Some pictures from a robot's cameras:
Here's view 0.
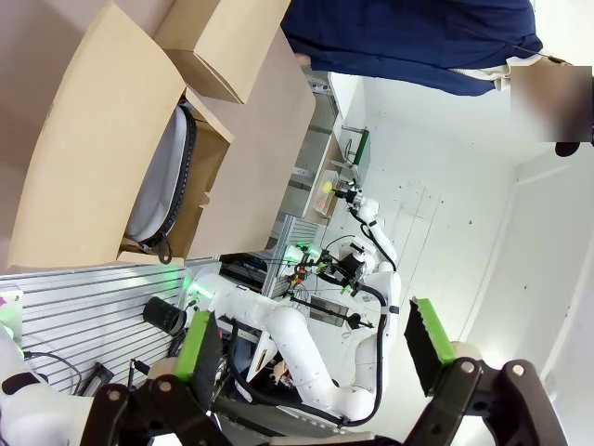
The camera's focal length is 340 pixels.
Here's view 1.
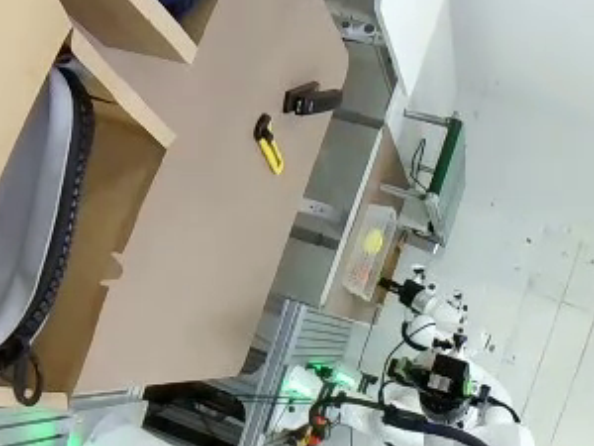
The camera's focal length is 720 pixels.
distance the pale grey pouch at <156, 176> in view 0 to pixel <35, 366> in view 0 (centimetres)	48.7
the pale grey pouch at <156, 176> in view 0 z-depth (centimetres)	44.1
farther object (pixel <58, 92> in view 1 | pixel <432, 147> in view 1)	pixel <432, 147> in view 1
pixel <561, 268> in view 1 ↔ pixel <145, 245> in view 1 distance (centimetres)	327.6
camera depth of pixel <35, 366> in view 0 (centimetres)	49.0
